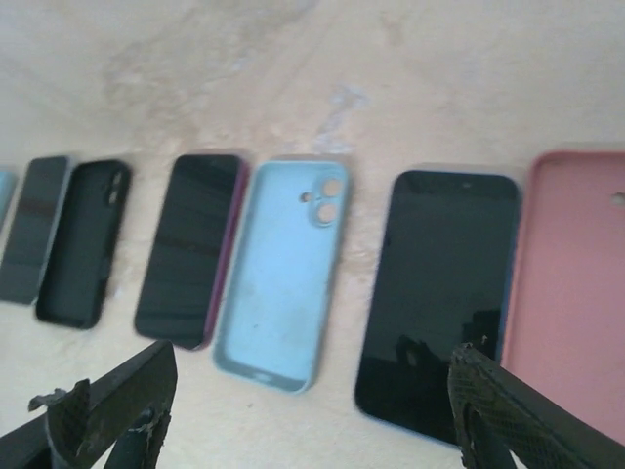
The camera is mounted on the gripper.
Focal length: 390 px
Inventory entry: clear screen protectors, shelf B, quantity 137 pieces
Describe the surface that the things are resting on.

They are on a flat, beige, stone-like surface with mottled patches.

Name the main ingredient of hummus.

Chickpeas

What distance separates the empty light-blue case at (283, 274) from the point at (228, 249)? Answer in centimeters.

5 cm

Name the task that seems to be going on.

Fitting phones into cases

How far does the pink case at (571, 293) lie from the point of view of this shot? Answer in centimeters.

20 cm

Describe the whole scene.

Several dark-screened phones and open phone cases are laid out in a row on a pale, mottled surface. The cases include black, light blue and pink ones. Two dark gripper fingers show at the bottom of the view.

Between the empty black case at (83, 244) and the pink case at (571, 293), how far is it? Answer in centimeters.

37 cm

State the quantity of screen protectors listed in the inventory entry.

137 pieces

